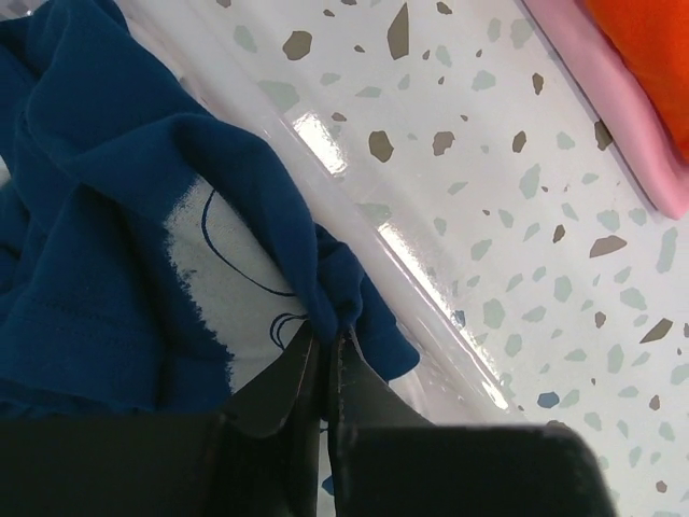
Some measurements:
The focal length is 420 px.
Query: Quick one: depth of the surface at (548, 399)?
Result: Around 28.8 cm
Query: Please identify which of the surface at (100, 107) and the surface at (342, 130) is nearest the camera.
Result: The surface at (100, 107)
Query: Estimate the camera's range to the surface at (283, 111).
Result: Around 24.9 cm
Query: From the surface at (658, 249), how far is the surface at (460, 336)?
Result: Around 15.0 cm
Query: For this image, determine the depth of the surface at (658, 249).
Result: Around 28.4 cm
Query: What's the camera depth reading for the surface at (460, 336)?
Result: Around 27.6 cm
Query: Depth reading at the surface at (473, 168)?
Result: Around 26.5 cm
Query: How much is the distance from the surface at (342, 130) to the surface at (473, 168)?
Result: Around 8.5 cm
